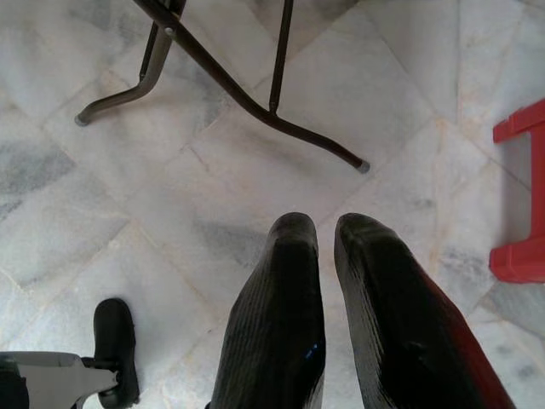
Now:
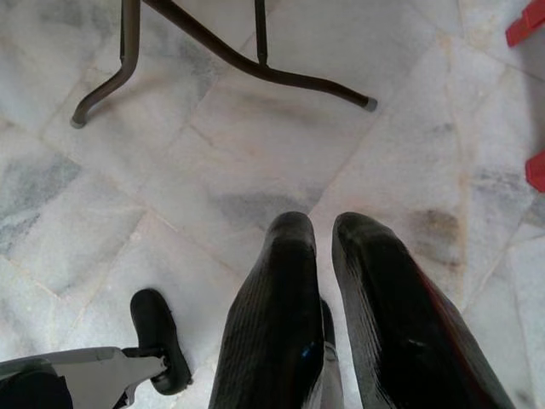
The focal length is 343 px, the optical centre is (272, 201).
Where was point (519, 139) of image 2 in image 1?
[488, 227]
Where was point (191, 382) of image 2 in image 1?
[137, 401]
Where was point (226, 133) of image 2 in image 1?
[224, 163]
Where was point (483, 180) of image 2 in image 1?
[451, 258]
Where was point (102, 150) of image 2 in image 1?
[100, 152]
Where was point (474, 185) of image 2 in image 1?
[442, 261]
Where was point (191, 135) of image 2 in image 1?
[190, 158]
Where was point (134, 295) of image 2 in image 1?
[100, 302]
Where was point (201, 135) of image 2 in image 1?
[199, 160]
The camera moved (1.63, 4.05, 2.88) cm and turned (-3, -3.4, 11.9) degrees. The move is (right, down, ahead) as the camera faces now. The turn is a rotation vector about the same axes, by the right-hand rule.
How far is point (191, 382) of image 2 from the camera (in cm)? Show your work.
In image 1: (137, 401)
Lens distortion: small
Corrected for the turn = (137, 401) rotated by (3, 3.4, -11.9) degrees = (203, 395)
Parallax in y = 395 - 382 = 13 px
Pixels from centre = 395 - 201 = 194 px
Depth = (focal length * move down - pixels from centre * move ahead) / parallax = (343 * 4.05 - 194 * 2.88) / 13 = (1389.15 - 558.72) / 13 = 830.43 / 13 = 63.9 cm
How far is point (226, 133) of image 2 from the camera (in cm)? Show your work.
In image 1: (224, 163)
Lens distortion: small
Corrected for the turn = (224, 163) rotated by (3, 3.4, -11.9) degrees = (236, 154)
Parallax in y = 154 - 133 = 21 px
Pixels from centre = 154 - 201 = -47 px
Depth = (focal length * move down - pixels from centre * move ahead) / parallax = (343 * 4.05 - (-47) * 2.88) / 21 = (1389.15 - (-135.36)) / 21 = 1524.51 / 21 = 72.6 cm
